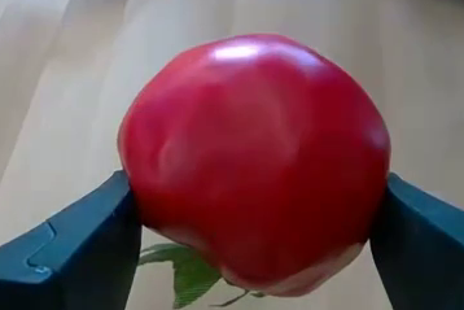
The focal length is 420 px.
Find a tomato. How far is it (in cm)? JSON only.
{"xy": [255, 136], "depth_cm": 8.6}
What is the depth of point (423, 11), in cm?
41.5
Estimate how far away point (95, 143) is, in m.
0.31
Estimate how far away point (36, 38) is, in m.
0.34
